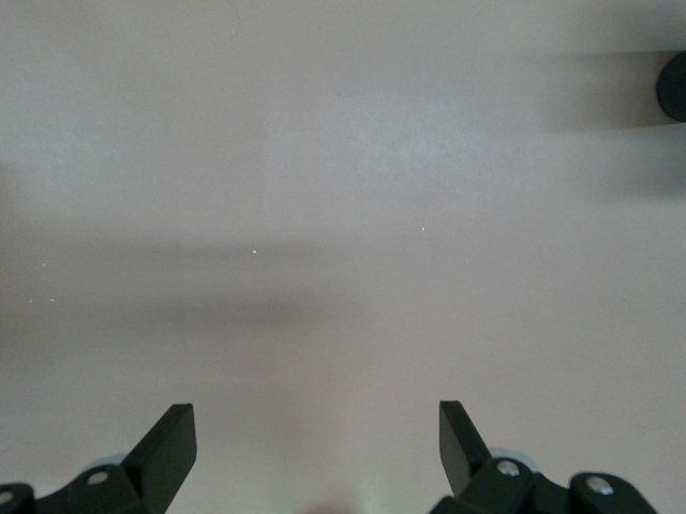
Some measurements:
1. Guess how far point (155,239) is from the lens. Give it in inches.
Estimated at 23.8 inches.
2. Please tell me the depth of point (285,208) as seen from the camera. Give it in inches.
About 23.4 inches.
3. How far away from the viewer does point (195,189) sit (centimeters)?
Roughly 59.0 centimeters from the viewpoint.
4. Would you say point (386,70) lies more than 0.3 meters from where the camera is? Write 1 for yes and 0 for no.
1
